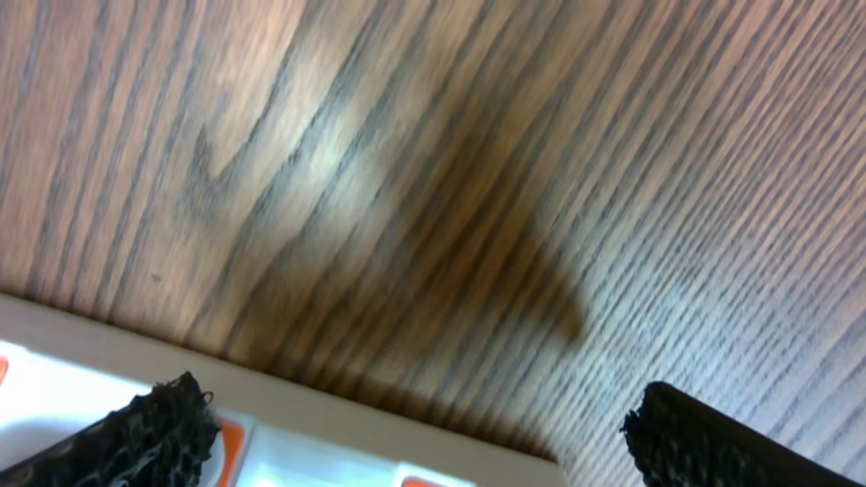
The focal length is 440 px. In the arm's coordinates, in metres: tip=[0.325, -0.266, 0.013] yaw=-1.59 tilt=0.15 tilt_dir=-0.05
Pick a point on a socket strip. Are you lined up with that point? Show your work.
Socket strip: pixel (311, 426)
Going straight down, the gripper lands at: (428, 354)
Error right in the image ≈ -0.027 m
Error up in the image ≈ -0.011 m
Image right, in the arm's axes = (cos(yaw), sin(yaw)) = (cos(-1.59), sin(-1.59)) = (-0.019, -1.000)
Image up, in the arm's axes = (-sin(yaw), cos(yaw)) = (1.000, -0.019)
Move = error right × image right + error up × image up = -0.027 × (-0.019, -1.000) + (-0.011) × (1.000, -0.019) = (-0.010, 0.027) m
Target = tip + move = (0.325, -0.266) + (-0.010, 0.027) = (0.315, -0.239) m
Length of the move = √((-0.010)² + 0.027²) = 0.029 m
Lined up (within 0.02 m)? 0.029 ≥ 0.02, so no
